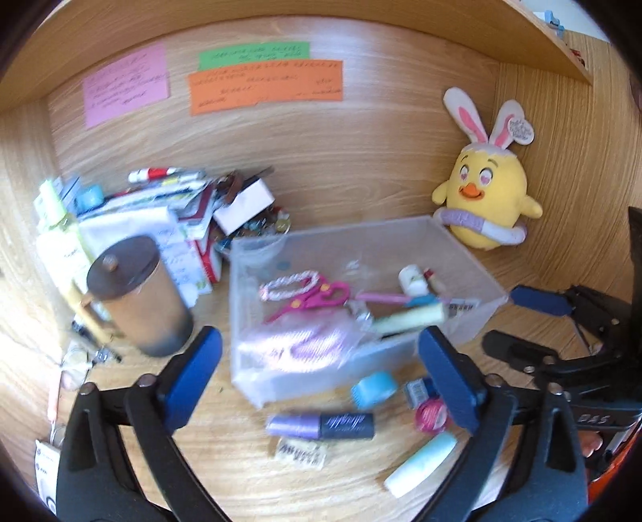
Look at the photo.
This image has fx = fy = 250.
Q1. How far away does the point at column 501, row 143 sit from the point where this was shot?
A1. ~29.3 cm.

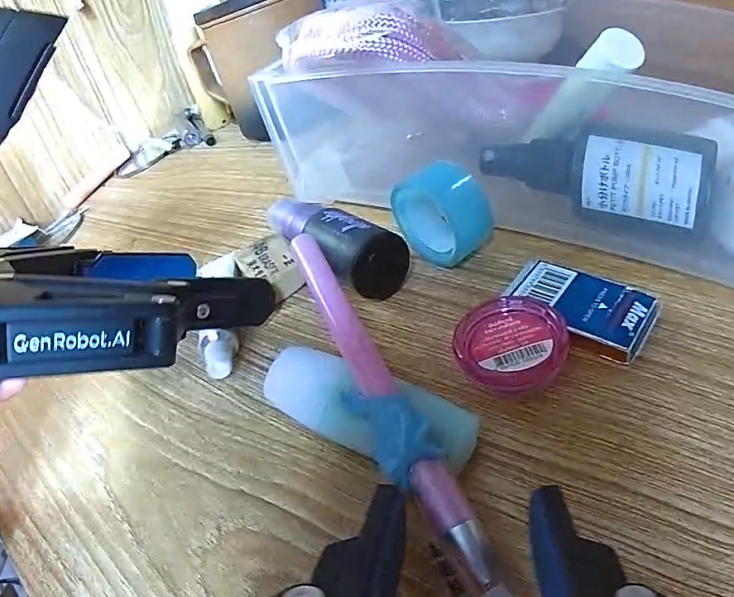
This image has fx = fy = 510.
Q2. How far away does the point at column 678, row 586 sit from the point where this was shot?
A2. ~8.9 cm.

